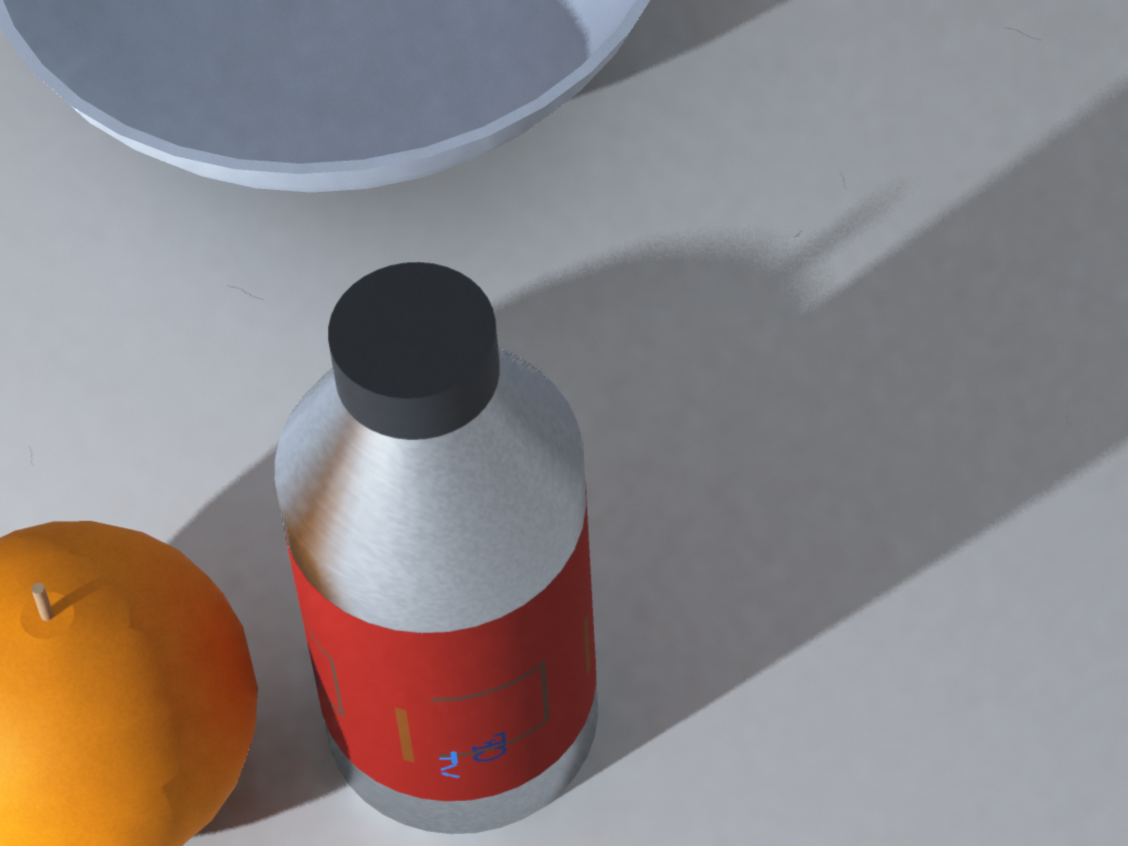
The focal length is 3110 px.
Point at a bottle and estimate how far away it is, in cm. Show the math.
Pixel: (441, 557)
Endpoints: (293, 575), (587, 519)
Apparent size = √((587 − 293)² + (575 − 519)²) = 299 px
True size ≈ 5.7 cm
Depth = focal length × true size / apparent size = 3110 × 5.7 / 299 = 59.3 cm
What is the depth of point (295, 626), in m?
0.68
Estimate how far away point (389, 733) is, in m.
0.62
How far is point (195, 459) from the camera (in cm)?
70.8
